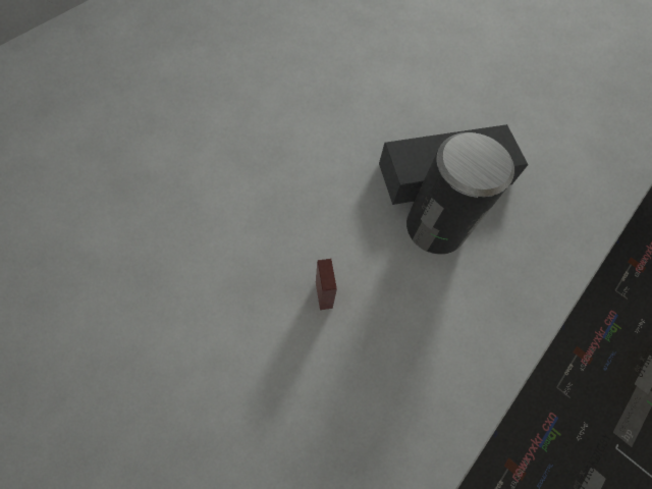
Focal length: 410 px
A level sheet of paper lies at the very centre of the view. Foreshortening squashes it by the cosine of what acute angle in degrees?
26°
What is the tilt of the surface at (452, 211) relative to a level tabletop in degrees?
90°
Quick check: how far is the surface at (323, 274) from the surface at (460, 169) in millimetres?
145 millimetres
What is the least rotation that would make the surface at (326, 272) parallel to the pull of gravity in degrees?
90°
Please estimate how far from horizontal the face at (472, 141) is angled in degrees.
0°
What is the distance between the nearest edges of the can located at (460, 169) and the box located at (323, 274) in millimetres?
101 millimetres
